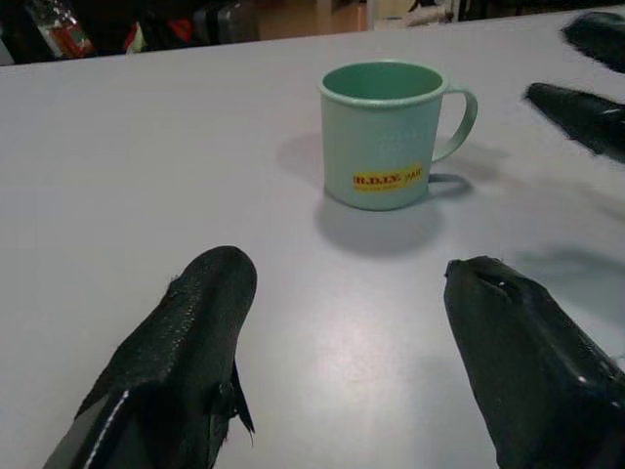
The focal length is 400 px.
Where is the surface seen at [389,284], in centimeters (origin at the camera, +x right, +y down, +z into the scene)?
(4.4, 2.8, 23.6)

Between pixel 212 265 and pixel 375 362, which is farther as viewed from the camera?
pixel 375 362

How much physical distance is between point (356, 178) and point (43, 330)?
208 mm

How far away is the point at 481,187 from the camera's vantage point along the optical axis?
0.305 meters

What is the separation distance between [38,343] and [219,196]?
150mm

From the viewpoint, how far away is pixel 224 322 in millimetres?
78

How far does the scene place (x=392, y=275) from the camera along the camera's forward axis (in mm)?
241

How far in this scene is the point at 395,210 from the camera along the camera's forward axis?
0.942 ft

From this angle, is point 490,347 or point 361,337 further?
point 361,337

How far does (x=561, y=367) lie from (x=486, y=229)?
8.80 inches

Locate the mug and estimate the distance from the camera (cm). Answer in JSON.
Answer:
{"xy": [389, 131], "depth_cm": 24.3}

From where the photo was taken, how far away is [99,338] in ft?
0.720

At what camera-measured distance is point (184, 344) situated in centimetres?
6.3

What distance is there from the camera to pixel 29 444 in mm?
180

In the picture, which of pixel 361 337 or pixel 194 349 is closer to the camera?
pixel 194 349

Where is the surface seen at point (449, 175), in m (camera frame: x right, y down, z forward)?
(0.107, -0.049, 0.318)

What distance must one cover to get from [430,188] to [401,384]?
16.6 centimetres

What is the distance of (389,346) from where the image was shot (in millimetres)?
204
